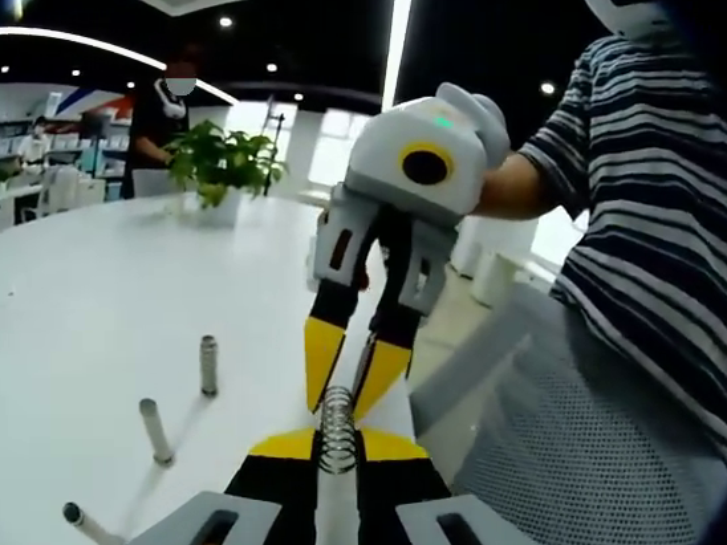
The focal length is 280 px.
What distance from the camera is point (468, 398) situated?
0.244 metres

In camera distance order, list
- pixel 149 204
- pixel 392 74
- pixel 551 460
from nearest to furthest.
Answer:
pixel 551 460 < pixel 149 204 < pixel 392 74

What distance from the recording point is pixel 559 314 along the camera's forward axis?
196 millimetres

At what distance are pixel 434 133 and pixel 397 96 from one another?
14.780 ft

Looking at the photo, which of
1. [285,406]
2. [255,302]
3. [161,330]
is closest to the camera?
[285,406]

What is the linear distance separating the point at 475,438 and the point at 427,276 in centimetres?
17.5

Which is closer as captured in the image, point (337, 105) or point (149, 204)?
point (149, 204)

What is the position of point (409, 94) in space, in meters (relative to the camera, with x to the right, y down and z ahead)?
(0.725, -2.697, 3.611)

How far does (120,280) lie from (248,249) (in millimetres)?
321

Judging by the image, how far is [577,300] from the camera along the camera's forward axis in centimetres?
18.0

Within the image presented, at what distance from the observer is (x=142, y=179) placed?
39.01 inches

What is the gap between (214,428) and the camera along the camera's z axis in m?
0.168

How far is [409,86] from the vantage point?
342.4 centimetres

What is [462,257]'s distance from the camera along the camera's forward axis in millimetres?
4596

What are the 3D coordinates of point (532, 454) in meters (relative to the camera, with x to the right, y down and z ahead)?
(0.135, 0.135, 0.154)

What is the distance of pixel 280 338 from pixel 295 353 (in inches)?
1.22

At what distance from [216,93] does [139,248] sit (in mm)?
5122

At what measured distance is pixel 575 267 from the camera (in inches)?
8.37

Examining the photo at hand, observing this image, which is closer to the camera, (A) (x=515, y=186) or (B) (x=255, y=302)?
(A) (x=515, y=186)

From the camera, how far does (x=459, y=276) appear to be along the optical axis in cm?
473.1

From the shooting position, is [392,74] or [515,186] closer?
[515,186]

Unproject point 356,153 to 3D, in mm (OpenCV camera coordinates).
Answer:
(-3, -65, 143)

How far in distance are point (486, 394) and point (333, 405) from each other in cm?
17.7
